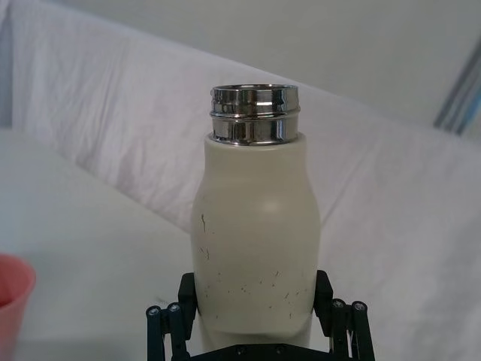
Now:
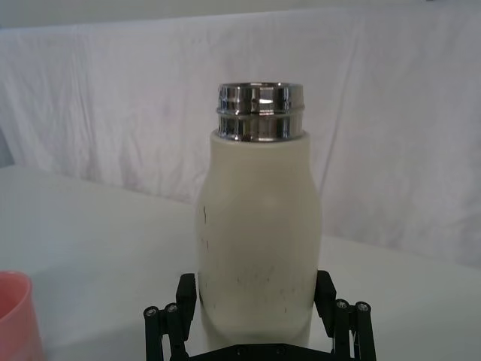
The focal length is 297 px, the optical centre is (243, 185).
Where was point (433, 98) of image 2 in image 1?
[422, 210]
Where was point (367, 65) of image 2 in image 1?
[376, 164]
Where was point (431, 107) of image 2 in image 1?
[419, 217]
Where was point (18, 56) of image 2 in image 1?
[60, 33]
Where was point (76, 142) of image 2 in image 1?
[84, 129]
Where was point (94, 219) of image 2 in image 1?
[84, 213]
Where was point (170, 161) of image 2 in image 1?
[171, 179]
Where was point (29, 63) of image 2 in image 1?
[69, 43]
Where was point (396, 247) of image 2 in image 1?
hidden
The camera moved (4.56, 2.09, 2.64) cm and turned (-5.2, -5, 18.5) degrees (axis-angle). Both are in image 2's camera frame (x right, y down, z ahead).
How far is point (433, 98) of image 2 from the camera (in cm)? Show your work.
Same point in image 1: (422, 210)
Lens distortion: small
With the camera's turn undone = (422, 210) rotated by (5.2, 5, -18.5) degrees = (454, 118)
Parallax in x = 454 - 433 = 21 px
Pixels from centre = 454 - 243 = 211 px
Depth = (focal length * move right - pixels from centre * move ahead) / parallax = (297 * 4.56 - 211 * 2.64) / 21 = (1354.32 - 557.04) / 21 = 797.28 / 21 = 38.0 cm
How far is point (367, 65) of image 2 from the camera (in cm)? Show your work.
Same point in image 1: (376, 164)
Lens distortion: small
With the camera's turn undone = (376, 164) rotated by (5.2, 5, -18.5) degrees = (392, 87)
Parallax in x = 392 - 367 = 25 px
Pixels from centre = 392 - 243 = 149 px
Depth = (focal length * move right - pixels from centre * move ahead) / parallax = (297 * 4.56 - 149 * 2.64) / 25 = (1354.32 - 393.36) / 25 = 960.96 / 25 = 38.4 cm
